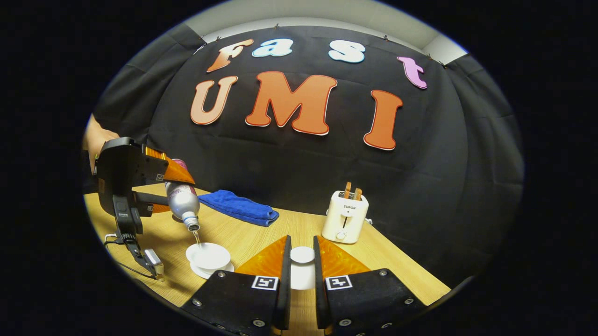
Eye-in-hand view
viewer distance to the spot at pixel (368, 259): 31 cm
farther from lens, the spot at pixel (359, 177) or the spot at pixel (198, 190): The spot at pixel (198, 190)
measured depth of the spot at pixel (367, 158): 57 cm
the spot at pixel (191, 135) depth: 67 cm
distance from the spot at pixel (408, 100) to the spot at pixel (367, 158): 38 cm
